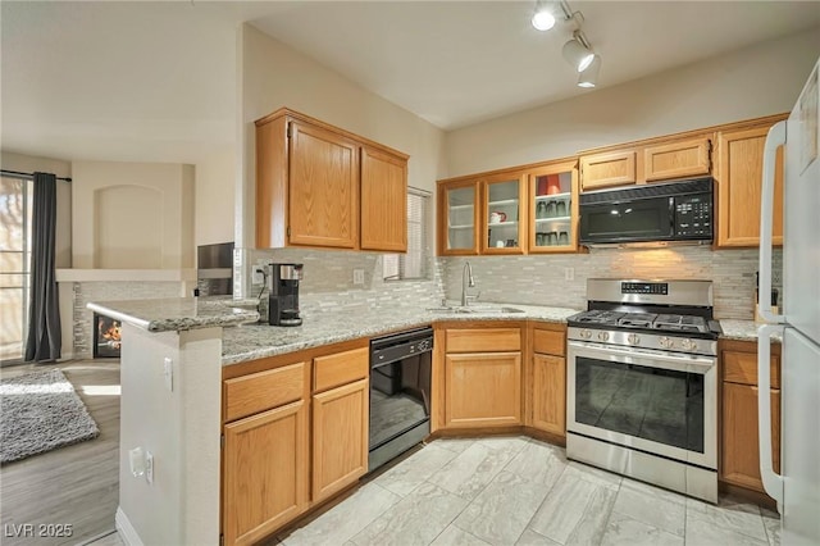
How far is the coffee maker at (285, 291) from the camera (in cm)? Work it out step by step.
Opposite edges: (285, 263), (284, 326)
True size ≈ 36.0 cm
Size in pixels = √((285 - 284)² + (326 - 263)²) = 63 px
Focal length ≈ 380 px
Distance = focal length × true size / size in pixels = 380 × 36.0 / 63 = 217.1 cm
